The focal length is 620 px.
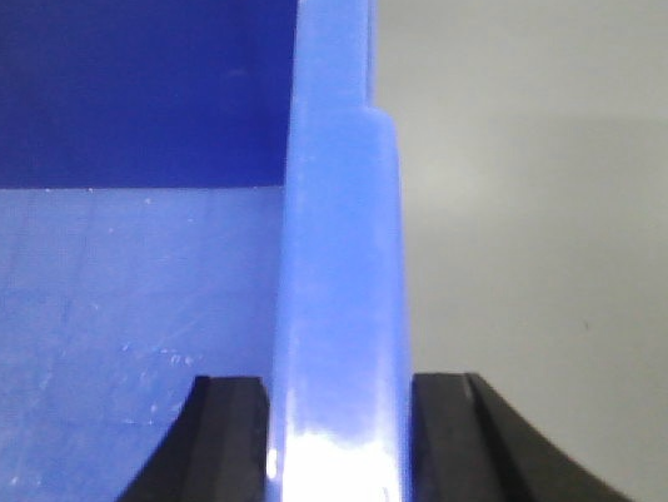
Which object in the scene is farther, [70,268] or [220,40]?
[70,268]

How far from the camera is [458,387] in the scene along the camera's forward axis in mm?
107

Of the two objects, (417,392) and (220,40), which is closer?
(417,392)

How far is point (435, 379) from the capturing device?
4.31 inches

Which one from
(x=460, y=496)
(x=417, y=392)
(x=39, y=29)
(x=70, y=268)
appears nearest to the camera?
(x=460, y=496)

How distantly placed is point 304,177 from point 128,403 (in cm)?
21.0

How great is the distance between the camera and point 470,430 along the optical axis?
3.80 inches

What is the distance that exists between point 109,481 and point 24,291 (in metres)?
0.10

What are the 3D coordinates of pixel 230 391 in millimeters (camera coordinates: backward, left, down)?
(-104, 18, 24)

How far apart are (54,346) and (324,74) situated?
0.22 meters

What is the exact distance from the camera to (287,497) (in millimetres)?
89

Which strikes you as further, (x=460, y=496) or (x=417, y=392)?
(x=417, y=392)

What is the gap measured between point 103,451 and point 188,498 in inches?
8.39

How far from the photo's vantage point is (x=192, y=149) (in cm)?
27.0

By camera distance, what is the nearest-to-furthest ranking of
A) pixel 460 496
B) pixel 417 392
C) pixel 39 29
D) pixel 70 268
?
pixel 460 496 → pixel 417 392 → pixel 39 29 → pixel 70 268

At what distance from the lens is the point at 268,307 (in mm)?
299

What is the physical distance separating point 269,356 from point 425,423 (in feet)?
0.66

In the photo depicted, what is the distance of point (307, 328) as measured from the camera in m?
0.10

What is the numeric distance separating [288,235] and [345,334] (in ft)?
0.08

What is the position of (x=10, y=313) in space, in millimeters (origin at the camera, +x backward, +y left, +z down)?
(-300, 157, 30)

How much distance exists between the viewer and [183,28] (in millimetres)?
226

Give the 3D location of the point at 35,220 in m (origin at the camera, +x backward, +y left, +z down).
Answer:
(-0.315, 0.153, -0.015)

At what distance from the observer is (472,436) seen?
9.5cm
